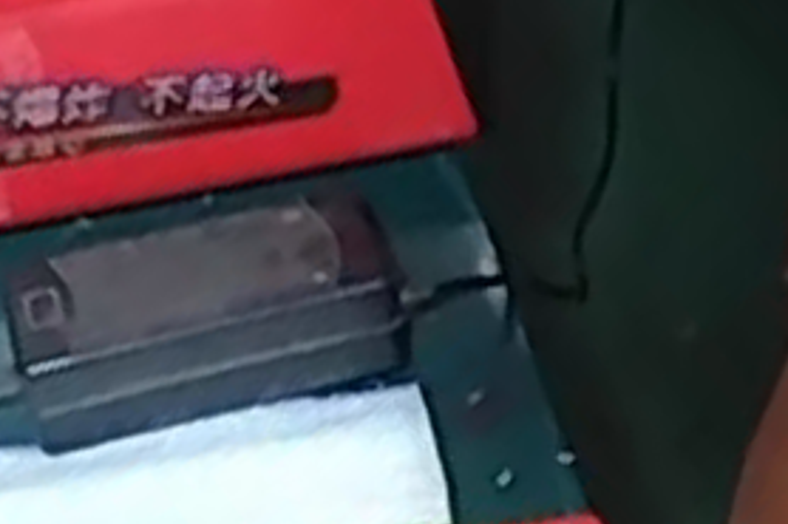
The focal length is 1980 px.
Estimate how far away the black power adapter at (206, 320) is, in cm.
78.5
